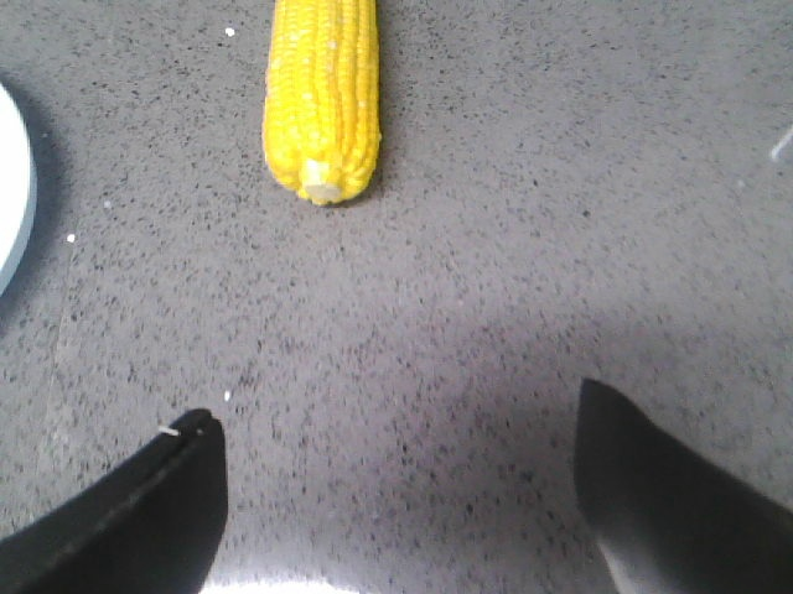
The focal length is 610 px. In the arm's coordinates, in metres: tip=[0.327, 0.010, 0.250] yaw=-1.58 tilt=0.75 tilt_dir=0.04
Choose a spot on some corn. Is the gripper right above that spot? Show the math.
Corn: pixel (320, 135)
Where the gripper would land: (423, 494)
Offset right in the picture ≈ -0.036 m
Offset up in the picture ≈ 0.137 m
Picture right, in the arm's axes = (cos(yaw), sin(yaw)) = (cos(-1.58), sin(-1.58)) = (-0.009, -1.000)
Picture up, in the arm's axes = (-sin(yaw), cos(yaw)) = (1.000, -0.009)
Move = offset right * picture right + offset up * picture up = -0.036 * (-0.009, -1.000) + 0.137 * (1.000, -0.009) = (0.137, 0.035) m
New position = tip + move = (0.327, 0.010) + (0.137, 0.035) = (0.464, 0.045) m
Distance to move = sqrt(0.137^2 + 0.035^2) = 0.141 m
Lined up (within 0.02 m)? 0.141 >= 0.02, so no
